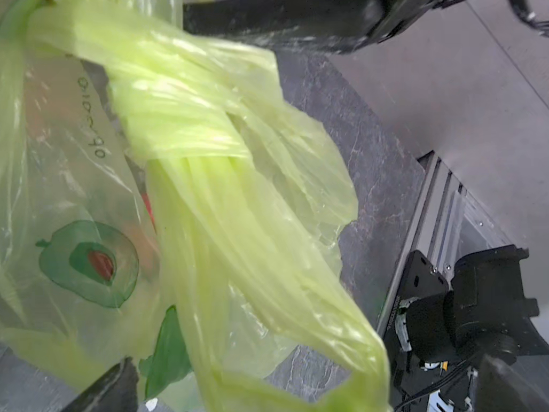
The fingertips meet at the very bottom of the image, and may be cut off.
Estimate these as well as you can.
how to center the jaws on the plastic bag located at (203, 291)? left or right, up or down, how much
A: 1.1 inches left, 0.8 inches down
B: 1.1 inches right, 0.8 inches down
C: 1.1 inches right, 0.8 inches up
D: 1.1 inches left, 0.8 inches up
D

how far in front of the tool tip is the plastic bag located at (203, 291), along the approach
0.4 inches

